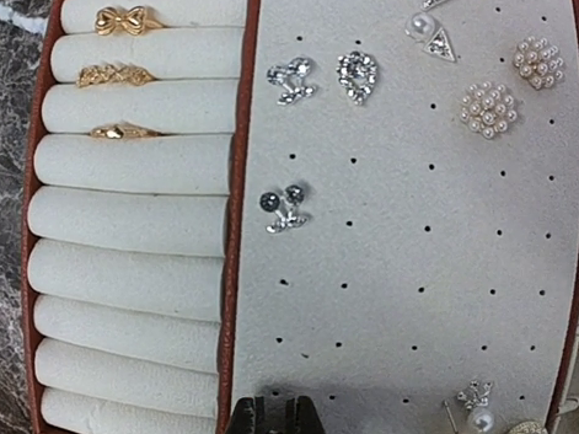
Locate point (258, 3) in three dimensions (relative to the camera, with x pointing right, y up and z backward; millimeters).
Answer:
(-7, 53, -95)

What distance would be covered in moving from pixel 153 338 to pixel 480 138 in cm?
9.5

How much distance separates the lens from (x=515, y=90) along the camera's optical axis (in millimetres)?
92

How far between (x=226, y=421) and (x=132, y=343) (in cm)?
3.2

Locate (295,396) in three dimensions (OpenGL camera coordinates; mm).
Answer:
(2, -44, -97)

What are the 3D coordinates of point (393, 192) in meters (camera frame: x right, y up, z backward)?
(0.024, 0.006, -0.095)

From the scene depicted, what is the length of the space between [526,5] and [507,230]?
0.060 meters

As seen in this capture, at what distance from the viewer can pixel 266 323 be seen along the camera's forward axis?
0.097 meters

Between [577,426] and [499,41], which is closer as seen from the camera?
[499,41]

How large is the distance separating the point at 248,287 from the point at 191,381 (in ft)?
0.101

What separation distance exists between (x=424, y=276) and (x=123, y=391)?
0.276 ft

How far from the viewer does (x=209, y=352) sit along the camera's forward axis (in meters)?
0.100

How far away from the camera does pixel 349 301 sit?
0.096m

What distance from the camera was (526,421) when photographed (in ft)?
0.307

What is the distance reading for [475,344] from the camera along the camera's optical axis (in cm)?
9.5

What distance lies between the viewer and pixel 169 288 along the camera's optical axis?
9.9 cm

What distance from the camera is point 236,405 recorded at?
0.088 m

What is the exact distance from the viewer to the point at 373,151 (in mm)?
95
